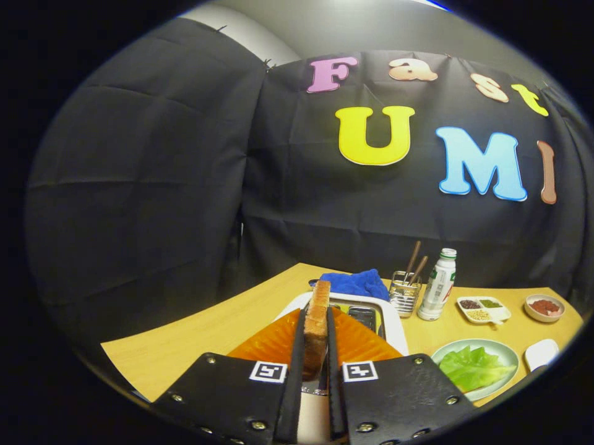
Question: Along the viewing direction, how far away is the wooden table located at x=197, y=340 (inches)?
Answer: 11.7 inches

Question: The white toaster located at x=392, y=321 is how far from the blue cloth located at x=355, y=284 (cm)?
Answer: 33.5 centimeters

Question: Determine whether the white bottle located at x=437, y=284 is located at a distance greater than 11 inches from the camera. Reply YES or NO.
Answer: YES

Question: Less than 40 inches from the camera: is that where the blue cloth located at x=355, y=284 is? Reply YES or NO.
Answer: YES

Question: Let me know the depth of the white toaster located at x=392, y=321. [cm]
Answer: 16.1 centimeters

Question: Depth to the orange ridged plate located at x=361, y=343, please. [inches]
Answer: 3.3 inches

